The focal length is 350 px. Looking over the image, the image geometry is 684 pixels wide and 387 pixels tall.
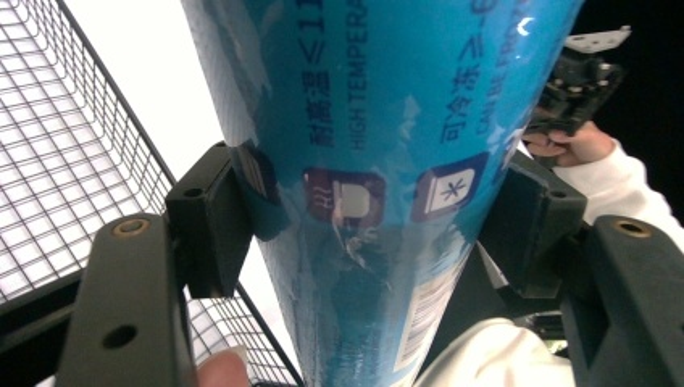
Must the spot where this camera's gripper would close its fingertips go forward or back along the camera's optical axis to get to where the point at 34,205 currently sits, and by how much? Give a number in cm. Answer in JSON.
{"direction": "forward", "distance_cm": 11.9}

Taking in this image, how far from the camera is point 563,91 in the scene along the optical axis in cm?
41.1

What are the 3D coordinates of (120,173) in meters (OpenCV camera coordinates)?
(-0.168, -0.016, 0.263)

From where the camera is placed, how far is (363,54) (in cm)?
4.8

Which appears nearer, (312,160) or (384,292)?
(312,160)

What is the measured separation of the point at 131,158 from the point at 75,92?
65 mm

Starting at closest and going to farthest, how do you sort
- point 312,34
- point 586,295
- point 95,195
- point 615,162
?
point 312,34, point 586,295, point 95,195, point 615,162

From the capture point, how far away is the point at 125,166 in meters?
0.267

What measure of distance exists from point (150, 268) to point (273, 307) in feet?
0.816

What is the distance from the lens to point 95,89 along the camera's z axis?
0.260 m

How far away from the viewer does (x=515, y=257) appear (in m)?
0.089

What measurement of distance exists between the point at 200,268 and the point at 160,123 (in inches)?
10.13

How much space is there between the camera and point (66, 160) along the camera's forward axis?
246 millimetres

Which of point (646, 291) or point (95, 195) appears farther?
point (95, 195)

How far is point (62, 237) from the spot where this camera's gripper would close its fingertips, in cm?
22.7

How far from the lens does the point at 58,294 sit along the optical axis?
6.9 cm

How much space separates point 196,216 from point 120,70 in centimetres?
28.5

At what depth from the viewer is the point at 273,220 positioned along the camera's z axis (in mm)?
79

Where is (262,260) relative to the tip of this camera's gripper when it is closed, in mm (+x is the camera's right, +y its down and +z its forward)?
(-74, 63, 197)

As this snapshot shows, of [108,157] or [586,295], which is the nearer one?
[586,295]

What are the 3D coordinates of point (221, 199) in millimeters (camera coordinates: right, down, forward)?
(-28, 1, 82)

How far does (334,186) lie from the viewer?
0.213 feet

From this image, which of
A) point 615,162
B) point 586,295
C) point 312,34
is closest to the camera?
point 312,34

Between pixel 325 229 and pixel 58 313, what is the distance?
53 mm

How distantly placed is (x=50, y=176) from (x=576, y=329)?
300 mm

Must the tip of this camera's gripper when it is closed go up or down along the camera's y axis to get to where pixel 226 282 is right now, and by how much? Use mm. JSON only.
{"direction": "down", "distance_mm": 26}

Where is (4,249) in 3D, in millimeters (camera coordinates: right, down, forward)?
(-205, 34, 211)
